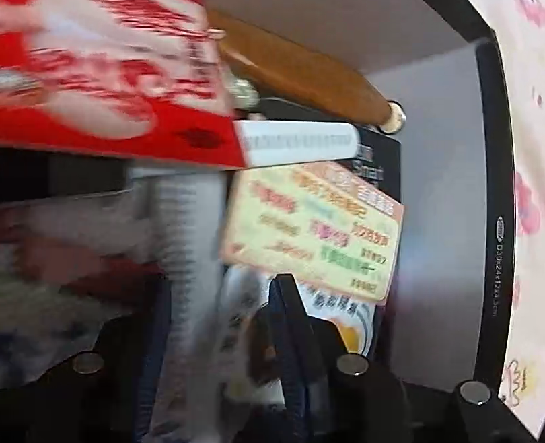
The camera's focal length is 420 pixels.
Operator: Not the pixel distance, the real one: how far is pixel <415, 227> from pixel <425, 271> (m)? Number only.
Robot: 0.026
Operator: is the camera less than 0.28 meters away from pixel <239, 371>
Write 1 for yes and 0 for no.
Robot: 1
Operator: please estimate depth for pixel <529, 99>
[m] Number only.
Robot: 0.398
